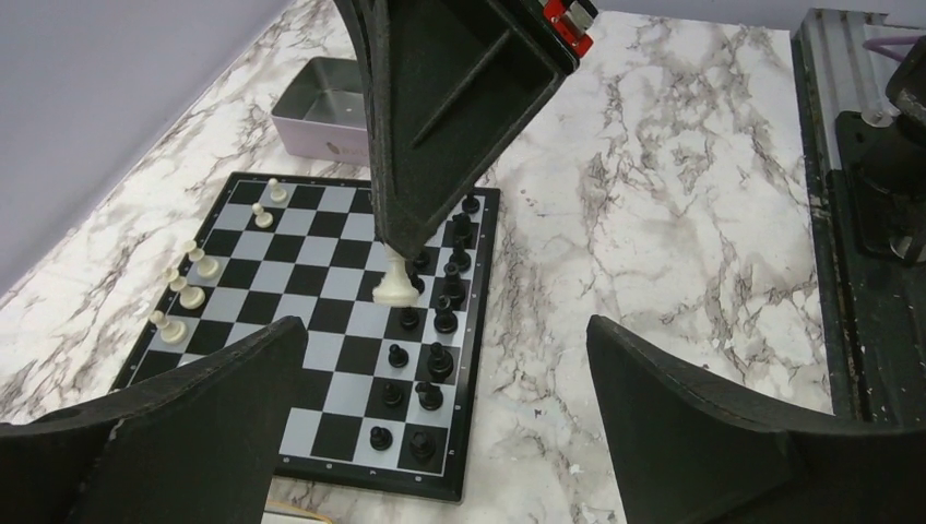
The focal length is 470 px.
[request] The board at (304, 266), left or right of the fingertips, and how much?
A. 13.7 centimeters to the left
B. 13.7 centimeters to the right
[reply] A. 13.7 centimeters to the left
[request] From the fingertips, how far forward (along the gripper axis) is the board at (304, 266)?
A. 19.2 centimeters
B. 41.7 centimeters
C. 90.4 centimeters
D. 196.0 centimeters
[reply] A. 19.2 centimeters
